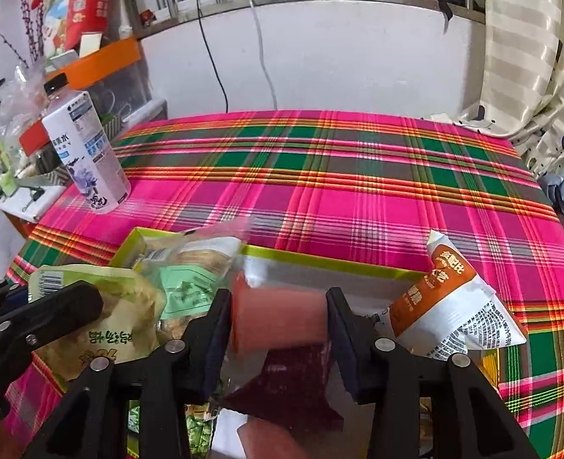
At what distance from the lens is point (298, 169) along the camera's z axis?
29.2cm

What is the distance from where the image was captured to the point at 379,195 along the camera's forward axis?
24.9 cm

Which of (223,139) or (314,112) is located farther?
(314,112)

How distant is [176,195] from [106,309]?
0.206 m

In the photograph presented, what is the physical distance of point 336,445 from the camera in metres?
0.108

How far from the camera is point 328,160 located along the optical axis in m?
0.300

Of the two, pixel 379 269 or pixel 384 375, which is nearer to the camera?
pixel 384 375

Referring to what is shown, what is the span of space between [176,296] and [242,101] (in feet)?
1.999

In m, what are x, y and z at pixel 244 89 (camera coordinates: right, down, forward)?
(-0.094, -0.352, 0.590)

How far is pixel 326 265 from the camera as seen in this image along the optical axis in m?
0.164

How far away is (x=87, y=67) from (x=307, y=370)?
69.9 centimetres

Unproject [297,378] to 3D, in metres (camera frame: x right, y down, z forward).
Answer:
(0.008, 0.074, 0.115)

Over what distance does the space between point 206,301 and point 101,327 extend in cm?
6.1

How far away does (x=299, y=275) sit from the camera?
17.4cm

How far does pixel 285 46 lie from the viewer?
1.582 ft

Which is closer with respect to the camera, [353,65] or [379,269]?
[379,269]

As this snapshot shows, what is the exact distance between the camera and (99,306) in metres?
0.091
